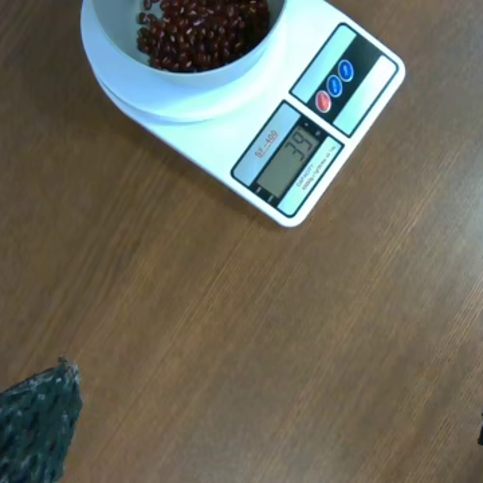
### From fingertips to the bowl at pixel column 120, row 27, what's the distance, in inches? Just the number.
10.9

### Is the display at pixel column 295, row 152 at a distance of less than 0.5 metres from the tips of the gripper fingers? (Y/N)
Y

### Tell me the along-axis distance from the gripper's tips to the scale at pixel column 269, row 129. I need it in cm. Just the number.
24.6

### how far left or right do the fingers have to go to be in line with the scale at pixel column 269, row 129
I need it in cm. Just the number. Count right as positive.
-1.5

